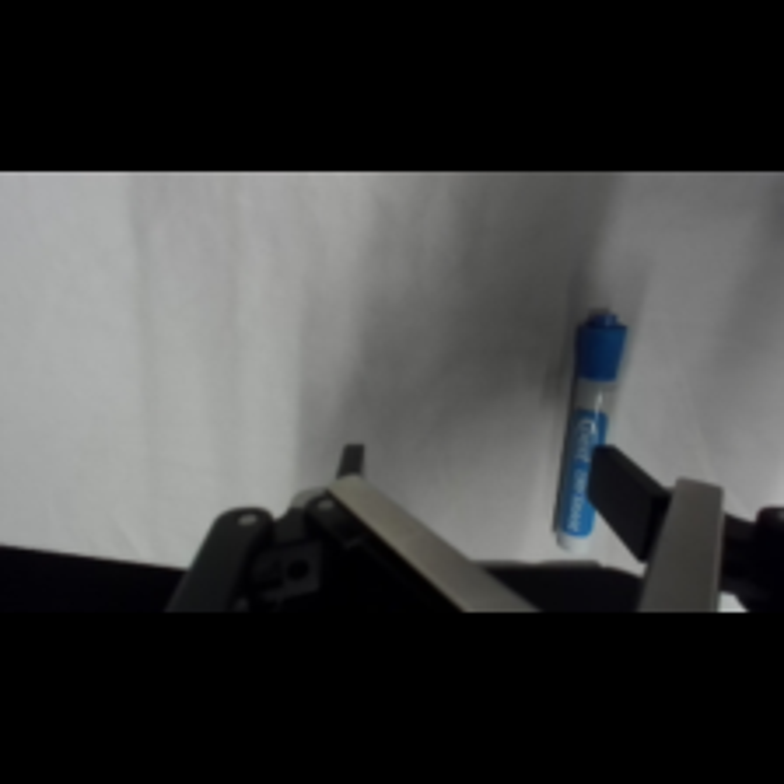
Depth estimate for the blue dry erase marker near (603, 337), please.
7.5 inches
